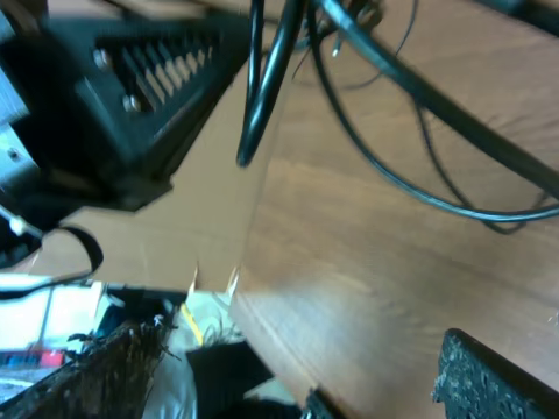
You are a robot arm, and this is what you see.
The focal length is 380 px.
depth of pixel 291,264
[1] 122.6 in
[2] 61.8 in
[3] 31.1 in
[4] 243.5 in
3
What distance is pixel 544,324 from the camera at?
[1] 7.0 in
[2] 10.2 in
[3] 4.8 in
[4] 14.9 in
4
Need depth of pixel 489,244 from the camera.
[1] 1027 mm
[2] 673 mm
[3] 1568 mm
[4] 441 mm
4
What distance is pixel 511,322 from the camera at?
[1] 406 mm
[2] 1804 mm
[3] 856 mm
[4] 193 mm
1
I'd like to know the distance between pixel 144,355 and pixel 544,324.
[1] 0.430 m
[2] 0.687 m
1
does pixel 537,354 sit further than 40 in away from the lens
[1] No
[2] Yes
1
